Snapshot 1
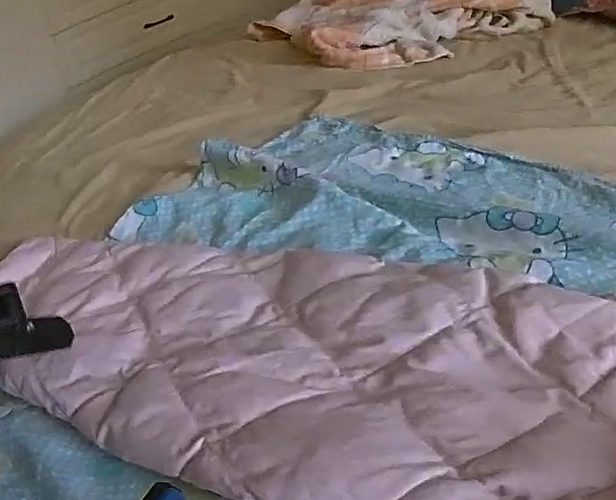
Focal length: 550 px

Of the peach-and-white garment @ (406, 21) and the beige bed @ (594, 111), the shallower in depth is the beige bed.
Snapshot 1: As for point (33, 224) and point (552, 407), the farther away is point (33, 224).
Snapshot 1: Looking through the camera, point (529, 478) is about 194mm away.
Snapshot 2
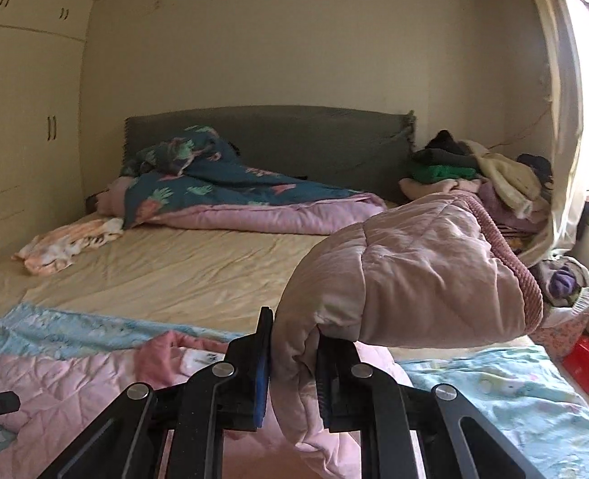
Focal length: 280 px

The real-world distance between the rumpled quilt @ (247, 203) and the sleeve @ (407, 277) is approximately 1094mm.
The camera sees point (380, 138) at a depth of 1712mm.
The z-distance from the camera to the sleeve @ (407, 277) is 93mm.
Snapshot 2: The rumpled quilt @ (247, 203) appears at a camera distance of 1148mm.
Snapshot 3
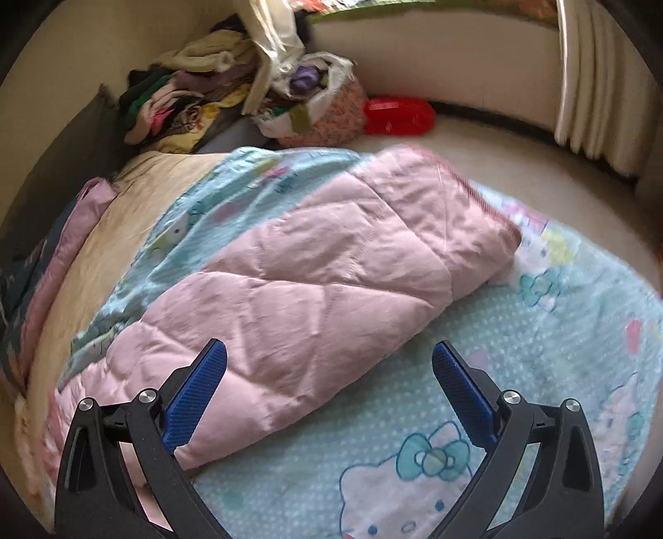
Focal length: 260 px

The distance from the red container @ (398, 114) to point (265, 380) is 1272mm.
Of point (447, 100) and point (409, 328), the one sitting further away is point (447, 100).
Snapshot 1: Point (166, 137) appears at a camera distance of 645mm.
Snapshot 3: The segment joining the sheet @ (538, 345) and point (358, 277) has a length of 132mm.
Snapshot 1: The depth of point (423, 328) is 275mm.
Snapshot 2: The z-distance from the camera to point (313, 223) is 1103mm.
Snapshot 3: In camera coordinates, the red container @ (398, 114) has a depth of 1032mm.
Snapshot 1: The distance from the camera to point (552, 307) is 269mm.
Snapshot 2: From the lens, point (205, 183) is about 1256mm away.
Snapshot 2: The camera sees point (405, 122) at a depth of 1712mm.
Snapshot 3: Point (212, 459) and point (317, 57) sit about 1519mm from each other.
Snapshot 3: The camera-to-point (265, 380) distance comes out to 141mm.
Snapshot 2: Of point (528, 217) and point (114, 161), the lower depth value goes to point (528, 217).
